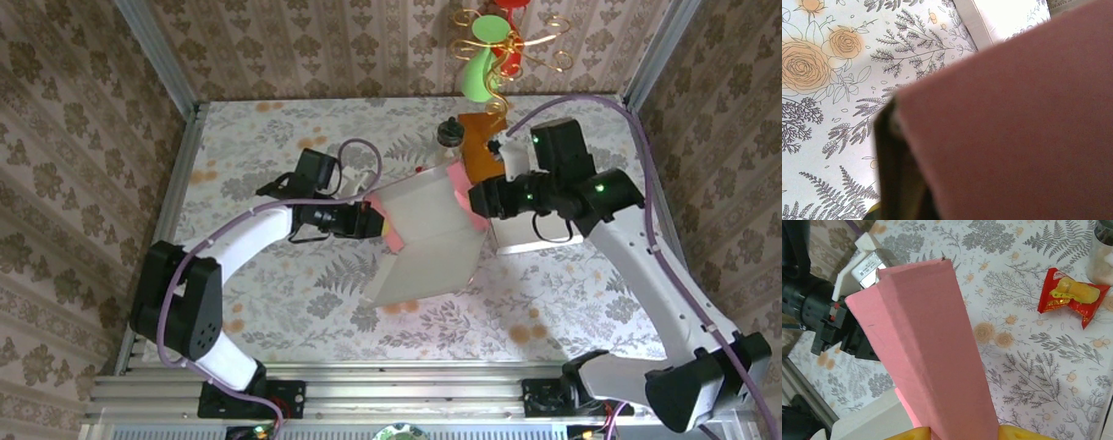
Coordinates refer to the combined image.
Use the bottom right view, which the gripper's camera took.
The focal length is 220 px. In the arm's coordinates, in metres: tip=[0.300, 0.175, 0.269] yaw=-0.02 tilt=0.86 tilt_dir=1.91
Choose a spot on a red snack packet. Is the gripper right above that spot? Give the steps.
Red snack packet: at (1068, 292)
Where the gripper would land: (964, 435)
Error right in the picture ≈ 0.084 m
Error up in the picture ≈ 0.193 m
Picture right, in the arm's axes = (cos(yaw), sin(yaw)) = (cos(-0.02), sin(-0.02)) = (1.000, -0.020)
Picture up, in the arm's axes = (-sin(yaw), cos(yaw)) = (0.020, 1.000)
Move = error right × picture right + error up × picture up = 0.084 × (1.000, -0.020) + 0.193 × (0.020, 1.000) = (0.088, 0.191) m
Target = tip + move = (0.300, 0.175) + (0.088, 0.191) = (0.388, 0.366) m
Distance to move = √(0.088² + 0.191²) = 0.210 m
Lined up (within 0.02 m)? 0.210 ≥ 0.02, so no
